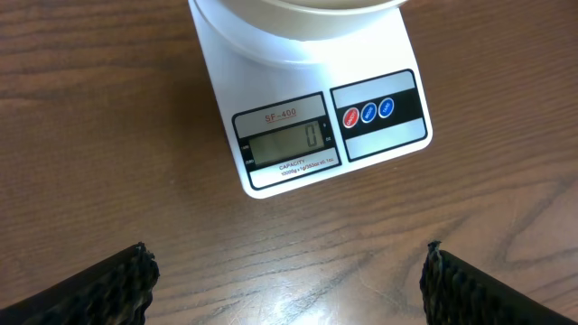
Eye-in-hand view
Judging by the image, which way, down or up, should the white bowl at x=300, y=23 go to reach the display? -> Down.
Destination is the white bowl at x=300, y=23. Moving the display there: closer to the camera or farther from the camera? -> Closer.
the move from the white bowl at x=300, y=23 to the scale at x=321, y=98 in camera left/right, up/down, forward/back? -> Right 1.8 centimeters / down 2.1 centimeters / forward 7.1 centimeters.
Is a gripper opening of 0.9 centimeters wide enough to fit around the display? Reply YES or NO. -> NO.
